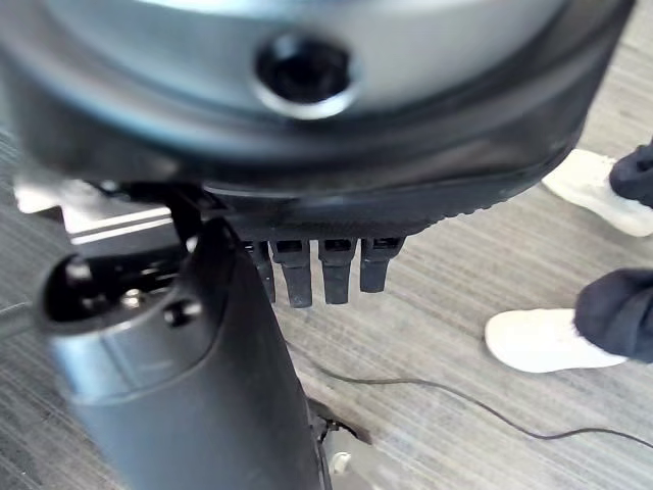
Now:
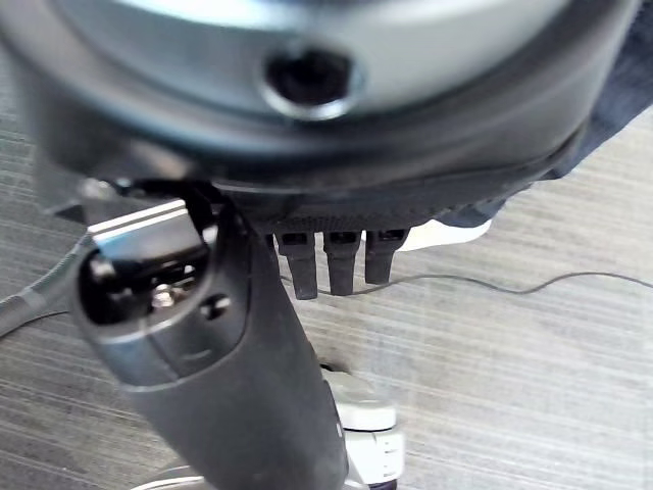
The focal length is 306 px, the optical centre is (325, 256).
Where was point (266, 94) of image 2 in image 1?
moved
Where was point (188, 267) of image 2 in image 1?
moved
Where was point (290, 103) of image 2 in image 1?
moved
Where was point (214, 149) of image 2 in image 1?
moved
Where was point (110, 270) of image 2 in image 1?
moved
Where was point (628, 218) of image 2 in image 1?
out of view
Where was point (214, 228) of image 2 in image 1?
moved
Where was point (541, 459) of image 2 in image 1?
out of view
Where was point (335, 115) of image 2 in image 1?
moved
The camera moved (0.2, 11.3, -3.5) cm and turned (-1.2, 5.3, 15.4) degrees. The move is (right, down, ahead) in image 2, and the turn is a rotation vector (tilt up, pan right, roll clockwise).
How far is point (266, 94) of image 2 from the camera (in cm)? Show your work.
Same point in image 1: it moved, so can't triangulate
Depth by eye ≈ 4.7 cm
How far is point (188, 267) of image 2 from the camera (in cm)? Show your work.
Same point in image 1: it moved, so can't triangulate
Depth by eye ≈ 5.8 cm
